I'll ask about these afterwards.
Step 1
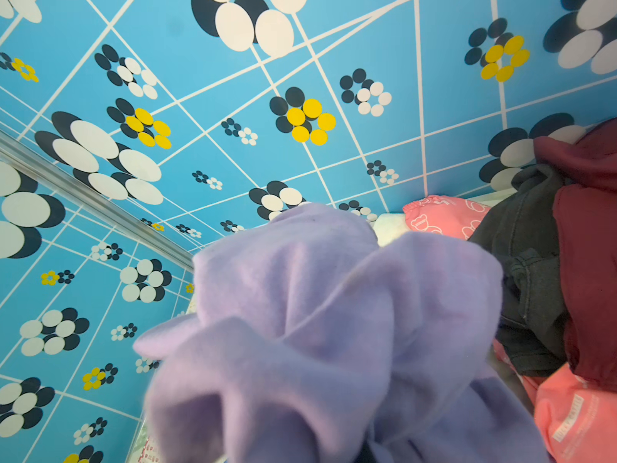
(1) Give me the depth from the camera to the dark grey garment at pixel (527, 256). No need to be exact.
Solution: about 27 cm
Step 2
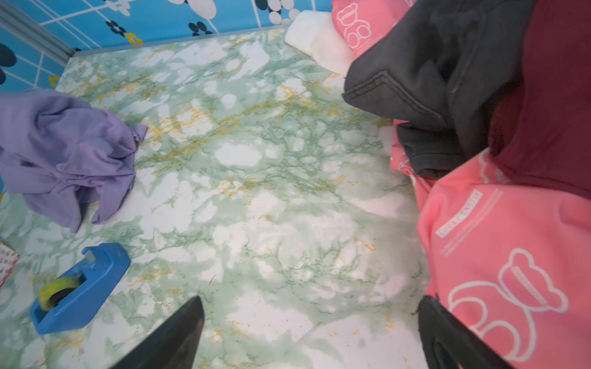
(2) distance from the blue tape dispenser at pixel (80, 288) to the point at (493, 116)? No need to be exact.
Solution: about 50 cm
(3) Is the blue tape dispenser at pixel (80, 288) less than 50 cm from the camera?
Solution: yep
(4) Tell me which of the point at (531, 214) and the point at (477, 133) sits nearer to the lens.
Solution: the point at (531, 214)
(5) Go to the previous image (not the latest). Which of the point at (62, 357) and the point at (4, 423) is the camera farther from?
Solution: the point at (62, 357)
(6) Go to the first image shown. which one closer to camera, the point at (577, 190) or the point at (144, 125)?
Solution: the point at (577, 190)
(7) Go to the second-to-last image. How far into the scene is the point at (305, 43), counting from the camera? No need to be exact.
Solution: about 36 cm
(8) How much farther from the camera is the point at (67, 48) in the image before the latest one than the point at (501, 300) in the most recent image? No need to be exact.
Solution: 28 cm
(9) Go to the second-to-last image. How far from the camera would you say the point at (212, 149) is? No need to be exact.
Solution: about 53 cm
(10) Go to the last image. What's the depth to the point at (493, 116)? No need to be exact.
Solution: about 14 cm
